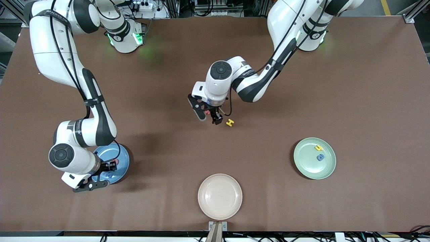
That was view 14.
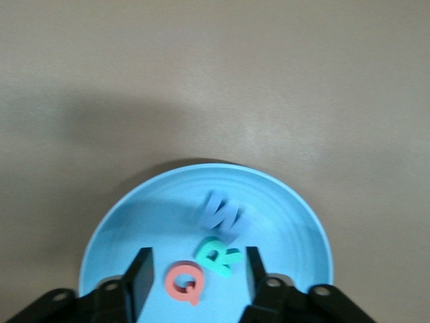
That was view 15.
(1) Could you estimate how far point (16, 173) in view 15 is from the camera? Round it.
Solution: 20 cm
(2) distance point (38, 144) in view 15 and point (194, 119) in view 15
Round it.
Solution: 12 cm
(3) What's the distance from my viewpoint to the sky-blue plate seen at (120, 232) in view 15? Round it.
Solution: 20 cm
